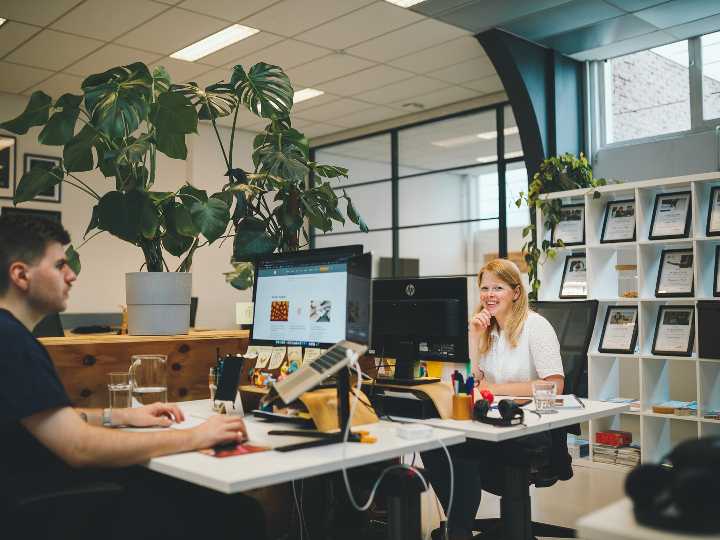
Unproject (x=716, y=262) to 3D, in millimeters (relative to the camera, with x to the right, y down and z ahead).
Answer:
(2215, -46, 3939)

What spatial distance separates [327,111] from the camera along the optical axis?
6.85m

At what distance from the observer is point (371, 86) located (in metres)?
6.07

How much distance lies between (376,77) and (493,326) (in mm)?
3725

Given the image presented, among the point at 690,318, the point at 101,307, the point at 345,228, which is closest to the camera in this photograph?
the point at 690,318

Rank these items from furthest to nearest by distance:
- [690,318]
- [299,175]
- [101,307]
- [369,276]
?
[101,307] > [690,318] > [299,175] > [369,276]

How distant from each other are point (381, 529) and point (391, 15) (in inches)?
139

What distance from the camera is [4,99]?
6053mm

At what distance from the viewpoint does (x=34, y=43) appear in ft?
16.1

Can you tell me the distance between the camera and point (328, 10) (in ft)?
14.6

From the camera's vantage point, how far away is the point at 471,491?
90.8 inches

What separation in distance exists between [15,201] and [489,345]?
6.56ft

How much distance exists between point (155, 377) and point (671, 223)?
347cm

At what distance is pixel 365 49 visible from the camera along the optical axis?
5.18m

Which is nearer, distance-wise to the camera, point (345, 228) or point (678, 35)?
point (678, 35)

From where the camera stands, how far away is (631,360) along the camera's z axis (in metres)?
4.91

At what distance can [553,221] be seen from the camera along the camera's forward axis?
467 cm

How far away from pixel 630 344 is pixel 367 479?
3110mm

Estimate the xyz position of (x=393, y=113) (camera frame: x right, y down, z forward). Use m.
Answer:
(0.37, -1.74, 7.00)

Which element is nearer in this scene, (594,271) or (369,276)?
(369,276)

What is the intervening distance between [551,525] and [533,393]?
77cm

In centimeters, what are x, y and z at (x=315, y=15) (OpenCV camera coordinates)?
(-32, -185, 454)

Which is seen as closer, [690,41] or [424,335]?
[424,335]
